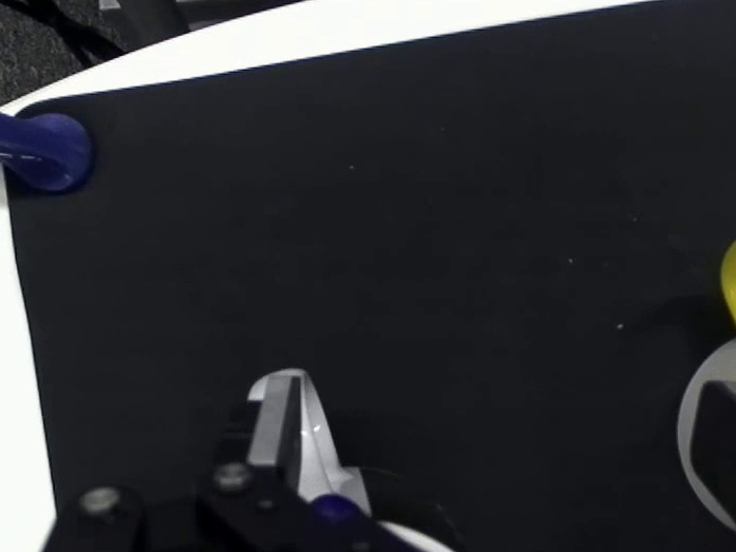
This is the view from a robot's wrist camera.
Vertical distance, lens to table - 28 cm
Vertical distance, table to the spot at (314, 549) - 18 cm
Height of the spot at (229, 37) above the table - 0 cm
